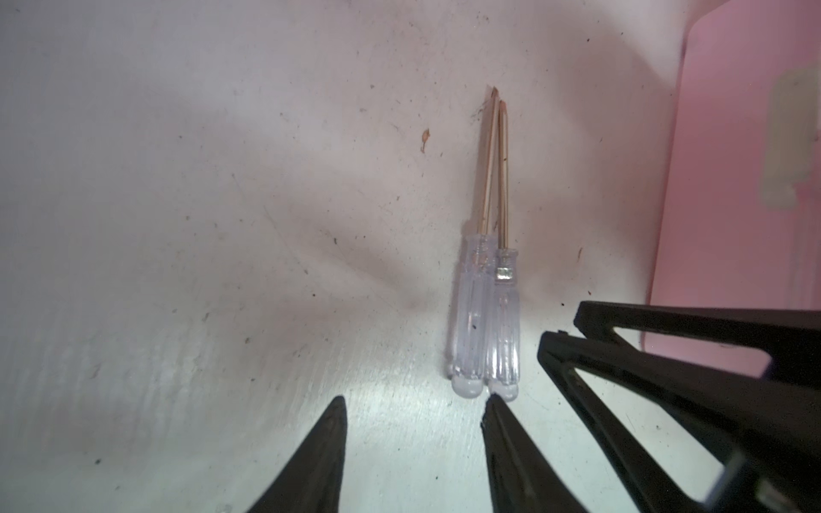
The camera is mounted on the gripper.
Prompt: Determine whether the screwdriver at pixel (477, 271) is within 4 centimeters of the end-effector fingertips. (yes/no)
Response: No

